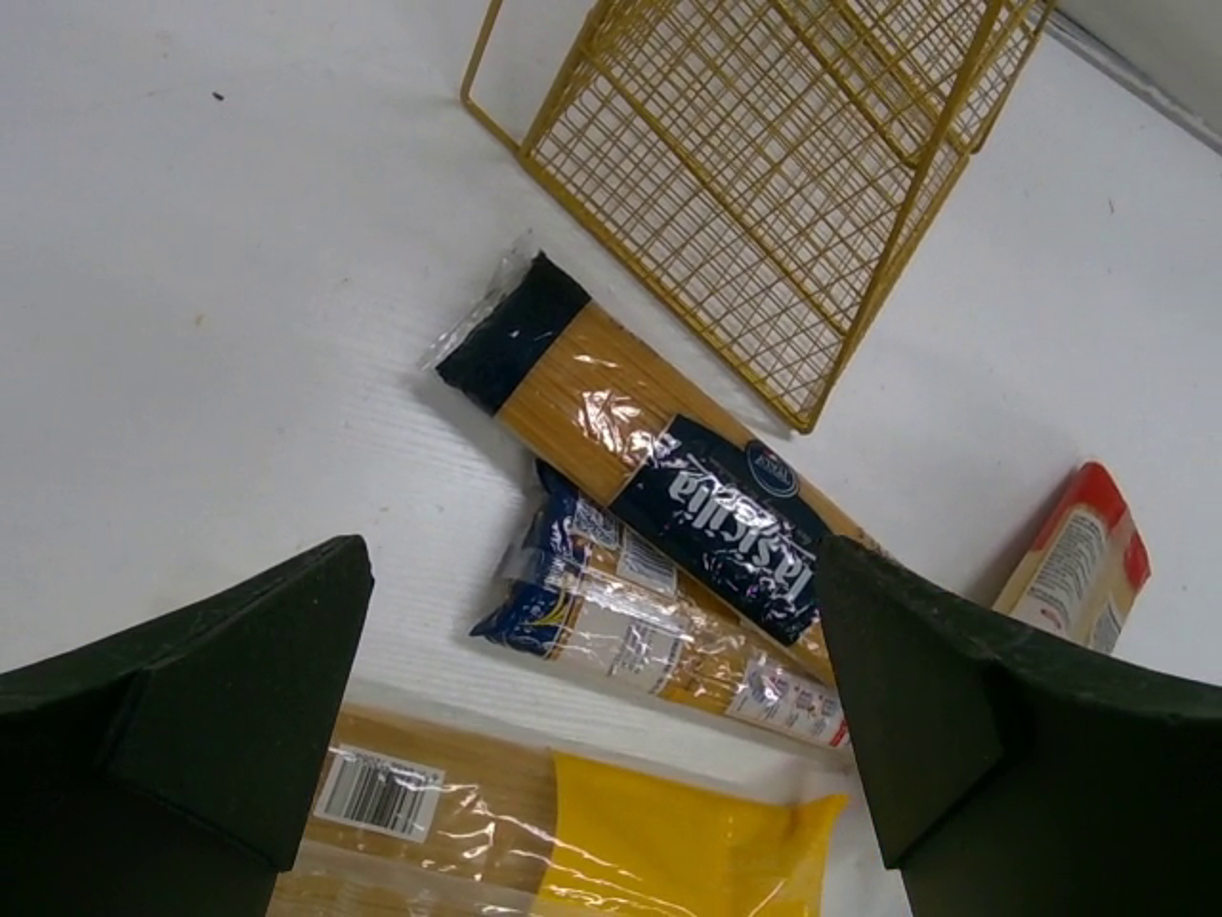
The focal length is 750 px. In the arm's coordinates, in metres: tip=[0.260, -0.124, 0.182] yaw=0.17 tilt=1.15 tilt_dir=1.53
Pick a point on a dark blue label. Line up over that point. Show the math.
Dark blue label: at (718, 505)
Where the gripper would land: (421, 592)
Gap right in the image ≈ 0.115 m
Gap up in the image ≈ 0.037 m
Image right, in the arm's axes = (cos(yaw), sin(yaw)) = (cos(0.17), sin(0.17)) = (0.986, 0.169)
Image up, in the arm's axes = (-sin(yaw), cos(yaw)) = (-0.169, 0.986)
Move = gap right × image right + gap up × image up = 0.115 × (0.986, 0.169) + 0.037 × (-0.169, 0.986) = (0.107, 0.056) m
New position = tip + move = (0.260, -0.124) + (0.107, 0.056) = (0.367, -0.068) m
Length of the move = √(0.107² + 0.056²) = 0.121 m
Already lined up (within 0.02 m)? 0.121 ≥ 0.02, so no
